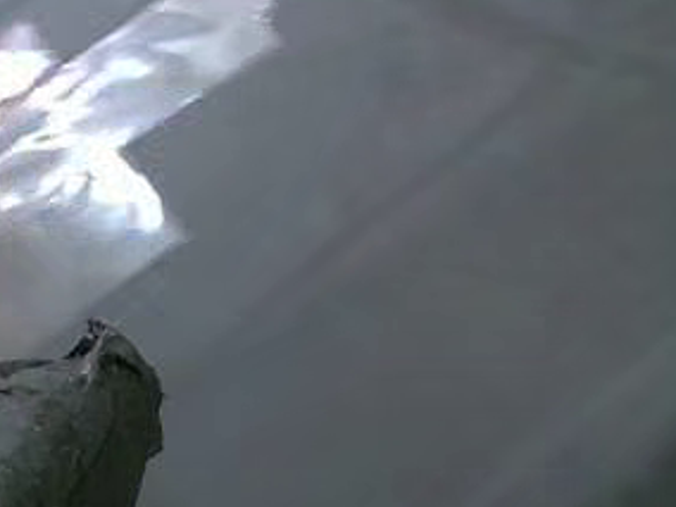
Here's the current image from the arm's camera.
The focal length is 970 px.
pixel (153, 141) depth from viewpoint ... 0.25 m
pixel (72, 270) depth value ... 0.23 m
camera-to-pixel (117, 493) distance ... 0.09 m
